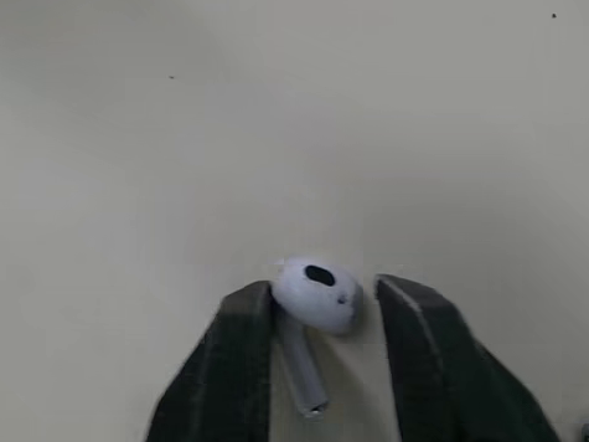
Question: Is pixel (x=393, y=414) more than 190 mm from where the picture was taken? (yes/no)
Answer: No.

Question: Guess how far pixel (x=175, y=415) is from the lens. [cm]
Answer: 6.4 cm.

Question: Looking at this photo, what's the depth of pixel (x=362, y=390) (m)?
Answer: 0.098 m.

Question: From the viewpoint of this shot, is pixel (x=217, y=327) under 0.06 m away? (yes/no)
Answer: No.

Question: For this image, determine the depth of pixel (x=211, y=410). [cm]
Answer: 6.3 cm.

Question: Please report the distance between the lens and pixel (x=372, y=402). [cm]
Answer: 9.7 cm.

